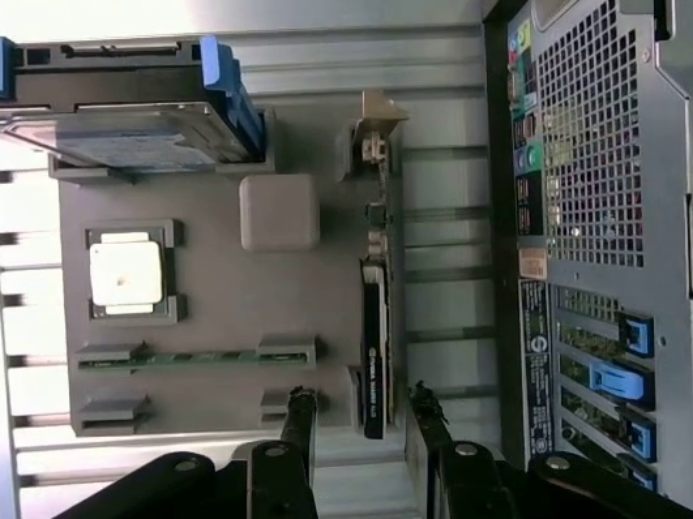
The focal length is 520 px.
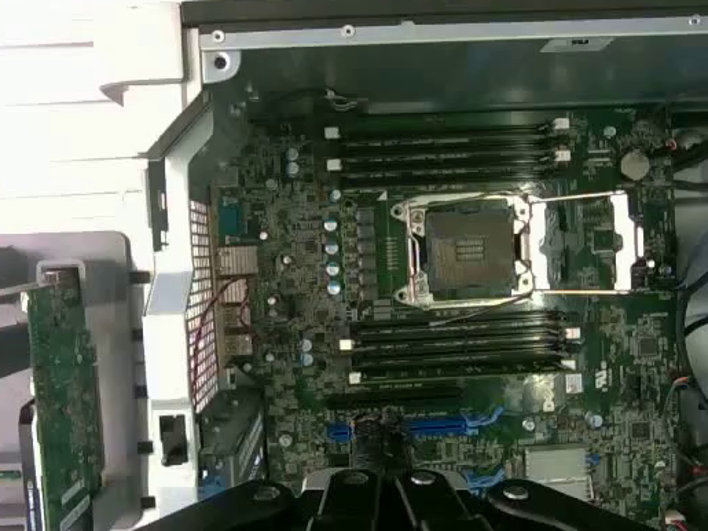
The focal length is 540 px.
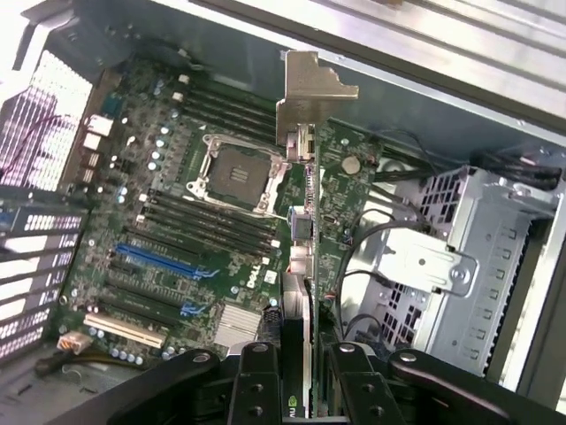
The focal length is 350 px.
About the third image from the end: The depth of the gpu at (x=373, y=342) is 10.2 inches.
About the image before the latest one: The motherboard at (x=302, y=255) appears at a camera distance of 14.1 inches.
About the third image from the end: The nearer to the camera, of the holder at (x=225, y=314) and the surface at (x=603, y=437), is the surface at (x=603, y=437).
